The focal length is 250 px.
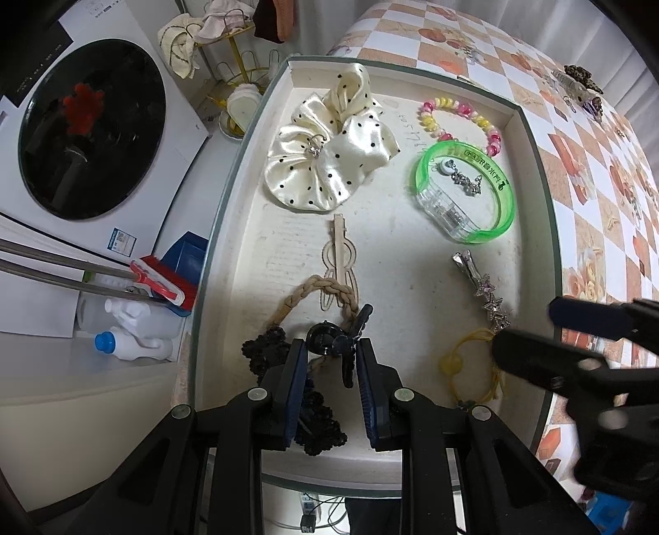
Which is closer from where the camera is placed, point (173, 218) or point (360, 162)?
point (360, 162)

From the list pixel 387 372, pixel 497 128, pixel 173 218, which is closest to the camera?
pixel 387 372

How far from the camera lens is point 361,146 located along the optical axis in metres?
0.12

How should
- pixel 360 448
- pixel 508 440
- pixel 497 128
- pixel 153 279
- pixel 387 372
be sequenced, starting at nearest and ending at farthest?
pixel 508 440 < pixel 387 372 < pixel 360 448 < pixel 497 128 < pixel 153 279

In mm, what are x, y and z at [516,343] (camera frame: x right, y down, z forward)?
(74, 25, 81)

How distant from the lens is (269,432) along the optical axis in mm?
66

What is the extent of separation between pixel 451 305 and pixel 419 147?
0.381ft

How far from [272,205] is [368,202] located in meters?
0.06

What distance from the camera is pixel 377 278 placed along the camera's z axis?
147 mm

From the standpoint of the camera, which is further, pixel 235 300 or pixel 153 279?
pixel 153 279

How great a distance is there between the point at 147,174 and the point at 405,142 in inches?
31.31

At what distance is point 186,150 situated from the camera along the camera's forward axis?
2.392 feet

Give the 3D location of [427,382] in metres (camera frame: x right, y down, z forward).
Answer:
(0.057, 0.061, 0.137)

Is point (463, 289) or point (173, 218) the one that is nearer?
point (463, 289)

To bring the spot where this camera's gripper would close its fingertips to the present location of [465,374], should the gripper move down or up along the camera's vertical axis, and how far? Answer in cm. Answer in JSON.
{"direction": "down", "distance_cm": 2.4}

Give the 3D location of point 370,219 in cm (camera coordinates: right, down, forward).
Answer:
(2.3, -3.8, 15.3)

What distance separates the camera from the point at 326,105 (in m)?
0.14

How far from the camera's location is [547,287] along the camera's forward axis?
4.87 inches

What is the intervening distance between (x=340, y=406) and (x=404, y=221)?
119mm

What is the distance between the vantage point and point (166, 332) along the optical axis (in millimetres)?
649

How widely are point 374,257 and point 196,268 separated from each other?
0.77 meters

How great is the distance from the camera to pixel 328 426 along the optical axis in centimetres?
12.6

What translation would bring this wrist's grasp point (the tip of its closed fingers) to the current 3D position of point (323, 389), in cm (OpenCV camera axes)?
(-0.5, 2.8, 0.8)

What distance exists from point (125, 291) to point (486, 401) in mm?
715

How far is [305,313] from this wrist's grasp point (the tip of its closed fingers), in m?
0.03

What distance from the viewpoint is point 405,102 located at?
0.564 feet

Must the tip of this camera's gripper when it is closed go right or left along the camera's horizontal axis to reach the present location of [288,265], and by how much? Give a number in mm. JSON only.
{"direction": "left", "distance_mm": 26}
